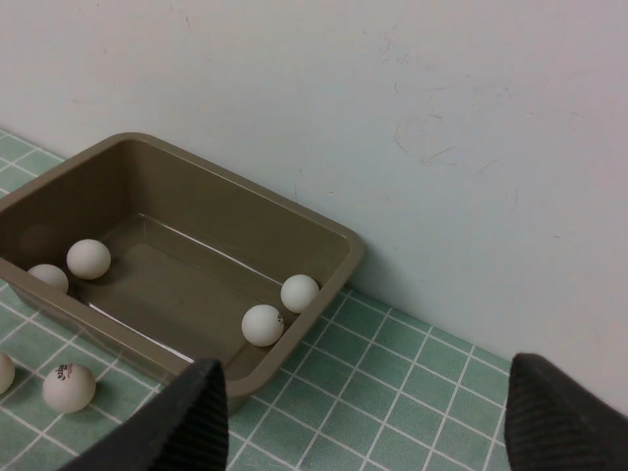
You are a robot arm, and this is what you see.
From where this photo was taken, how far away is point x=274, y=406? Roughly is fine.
Approximately 0.53 m.
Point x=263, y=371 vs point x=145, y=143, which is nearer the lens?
Point x=263, y=371.
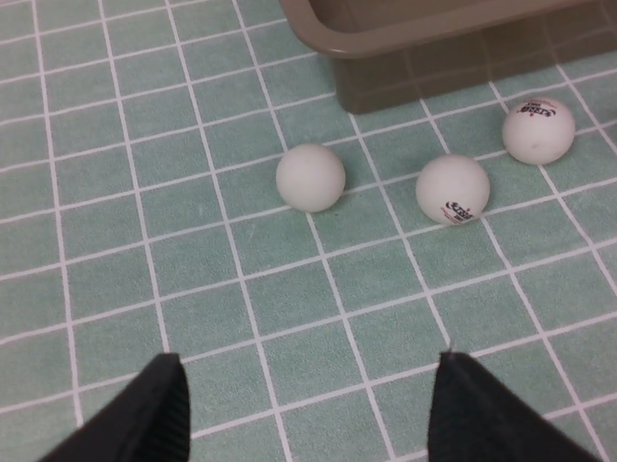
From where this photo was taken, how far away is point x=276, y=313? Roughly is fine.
Approximately 0.36 m.
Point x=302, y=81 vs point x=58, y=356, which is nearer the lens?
Point x=58, y=356.
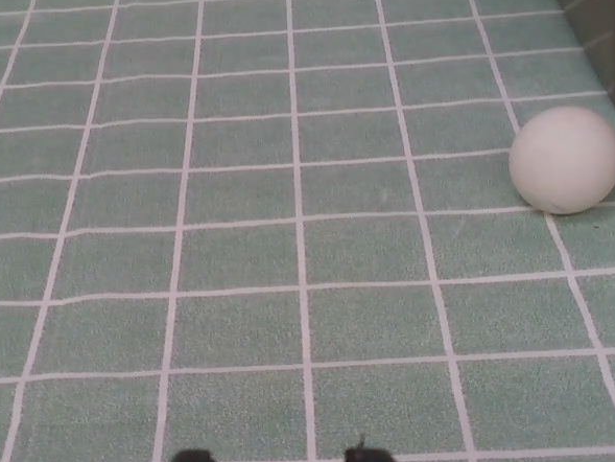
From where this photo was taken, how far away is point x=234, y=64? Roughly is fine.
Approximately 0.47 m.
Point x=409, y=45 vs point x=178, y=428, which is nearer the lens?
Point x=178, y=428.
